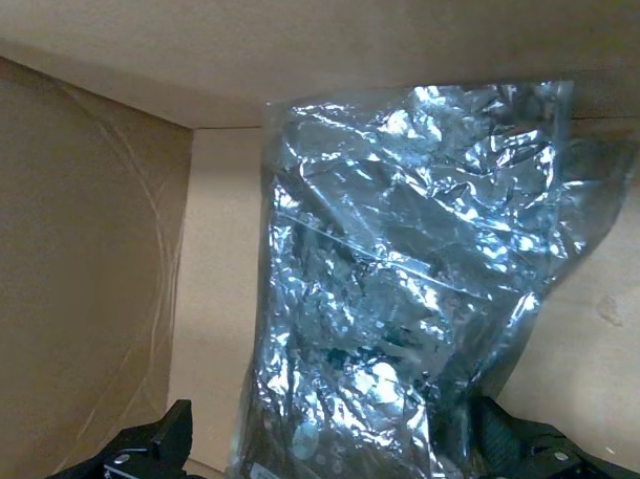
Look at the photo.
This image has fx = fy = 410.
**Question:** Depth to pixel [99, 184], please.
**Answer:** I'd say 0.233 m.

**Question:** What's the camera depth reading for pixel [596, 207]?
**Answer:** 0.188 m.

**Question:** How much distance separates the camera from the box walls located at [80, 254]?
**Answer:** It's roughly 0.228 m from the lens.

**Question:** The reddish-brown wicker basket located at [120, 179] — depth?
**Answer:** I can't spot any reddish-brown wicker basket.

